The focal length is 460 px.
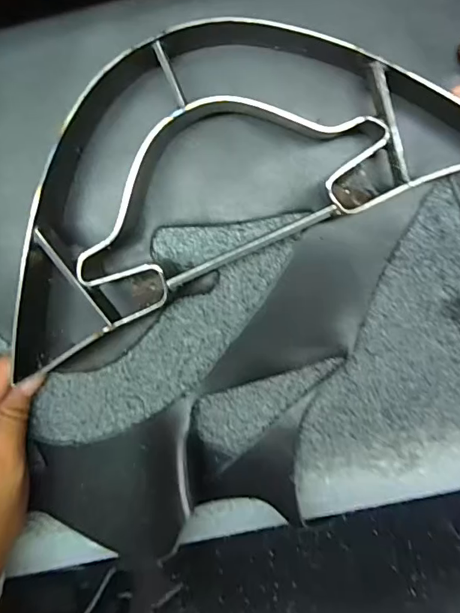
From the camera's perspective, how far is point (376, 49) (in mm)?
225

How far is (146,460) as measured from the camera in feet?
0.907

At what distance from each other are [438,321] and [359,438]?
81 mm

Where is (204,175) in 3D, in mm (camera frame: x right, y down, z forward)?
(-13, -73, 244)

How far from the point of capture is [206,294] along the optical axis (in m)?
0.264

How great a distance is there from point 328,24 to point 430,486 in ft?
0.874

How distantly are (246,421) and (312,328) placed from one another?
0.066 m

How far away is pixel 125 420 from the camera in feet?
0.925

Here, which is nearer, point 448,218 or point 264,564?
point 448,218

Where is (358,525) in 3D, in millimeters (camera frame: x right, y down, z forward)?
(87, 140, 324)

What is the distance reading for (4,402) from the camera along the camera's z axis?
0.261m

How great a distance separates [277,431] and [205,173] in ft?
0.496

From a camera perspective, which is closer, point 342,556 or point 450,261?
point 450,261

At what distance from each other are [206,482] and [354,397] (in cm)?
9.7

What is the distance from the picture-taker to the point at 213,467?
0.280 metres

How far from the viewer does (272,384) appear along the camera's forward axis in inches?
10.70

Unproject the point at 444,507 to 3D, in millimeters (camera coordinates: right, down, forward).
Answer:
(141, 127, 314)

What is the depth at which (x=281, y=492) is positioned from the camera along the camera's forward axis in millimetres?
278

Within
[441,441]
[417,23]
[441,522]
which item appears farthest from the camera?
[441,522]

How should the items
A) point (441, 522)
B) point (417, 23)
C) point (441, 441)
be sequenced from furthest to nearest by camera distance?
1. point (441, 522)
2. point (441, 441)
3. point (417, 23)

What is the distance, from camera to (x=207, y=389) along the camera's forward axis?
0.879ft

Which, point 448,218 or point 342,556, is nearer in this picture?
point 448,218

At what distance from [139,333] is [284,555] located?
18.0cm
